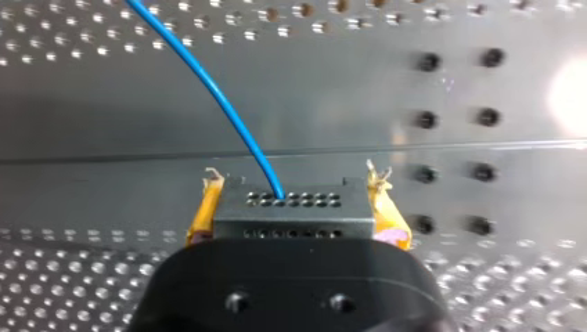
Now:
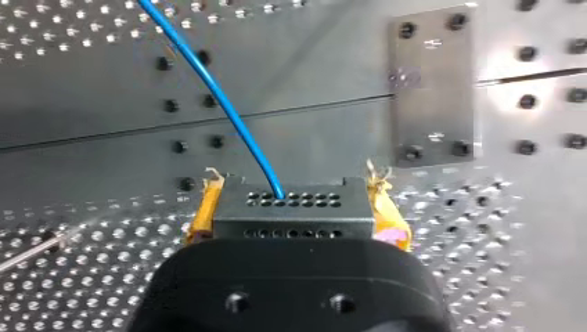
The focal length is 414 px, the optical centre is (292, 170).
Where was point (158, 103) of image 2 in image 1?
[408, 114]
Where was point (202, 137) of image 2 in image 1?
[467, 167]
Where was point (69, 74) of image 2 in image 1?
[284, 65]
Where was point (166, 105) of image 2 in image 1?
[420, 119]
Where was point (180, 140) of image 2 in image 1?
[431, 168]
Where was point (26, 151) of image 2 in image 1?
[204, 161]
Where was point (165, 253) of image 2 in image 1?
hidden
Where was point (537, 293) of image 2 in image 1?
out of view
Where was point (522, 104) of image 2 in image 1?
out of view
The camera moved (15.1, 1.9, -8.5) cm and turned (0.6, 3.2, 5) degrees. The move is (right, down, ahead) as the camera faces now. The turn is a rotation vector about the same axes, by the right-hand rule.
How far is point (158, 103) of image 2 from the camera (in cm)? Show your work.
Same point in image 1: (408, 114)
Lens distortion: small
Without the rotation = (408, 114) rotated by (-0.6, -3.2, -5) degrees = (378, 110)
Disparity in x = 378 - 158 = 220 px
Pixels from centre = 378 - 292 = 86 px
Depth = (focal length · move right - pixels from centre · move ahead) / disparity = (414 · 15.1 - 86 · (-8.5)) / 220 = (6251.4 - (-731)) / 220 = 6982.4 / 220 = 31.7 cm
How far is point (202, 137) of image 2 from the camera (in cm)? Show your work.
Same point in image 1: (467, 167)
Lens distortion: small
Without the rotation = (467, 167) rotated by (-0.6, -3.2, -5) degrees = (440, 157)
Disparity in x = 440 - 202 = 238 px
Pixels from centre = 440 - 292 = 148 px
Depth = (focal length · move right - pixels from centre · move ahead) / disparity = (414 · 15.1 - 148 · (-8.5)) / 238 = (6251.4 - (-1258)) / 238 = 7509.4 / 238 = 31.6 cm
